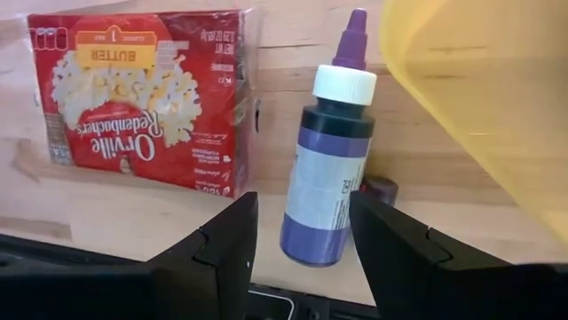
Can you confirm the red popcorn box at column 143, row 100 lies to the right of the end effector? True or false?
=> False
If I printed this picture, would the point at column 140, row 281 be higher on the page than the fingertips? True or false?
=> False
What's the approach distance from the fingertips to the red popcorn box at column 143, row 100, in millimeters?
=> 73
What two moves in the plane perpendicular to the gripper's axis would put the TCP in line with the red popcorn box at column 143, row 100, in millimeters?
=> left: 92, then up: 30
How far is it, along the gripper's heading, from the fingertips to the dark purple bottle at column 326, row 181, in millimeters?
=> 25
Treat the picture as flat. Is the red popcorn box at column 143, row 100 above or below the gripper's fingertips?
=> Above
